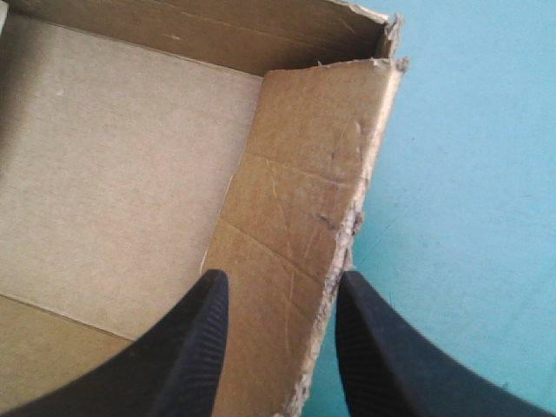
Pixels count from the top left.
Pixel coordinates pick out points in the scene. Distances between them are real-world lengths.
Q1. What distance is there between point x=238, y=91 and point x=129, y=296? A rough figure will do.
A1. They're about 141mm apart.

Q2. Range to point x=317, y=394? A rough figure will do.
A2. 263mm or so.

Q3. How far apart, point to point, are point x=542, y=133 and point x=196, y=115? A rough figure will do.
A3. Just about 207mm.

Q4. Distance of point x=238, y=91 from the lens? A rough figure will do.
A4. 259mm or so.

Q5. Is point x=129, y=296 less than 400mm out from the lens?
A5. Yes

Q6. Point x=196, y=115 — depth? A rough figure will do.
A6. Estimated at 261mm.

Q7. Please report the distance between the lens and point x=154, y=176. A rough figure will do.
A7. Looks like 263mm.

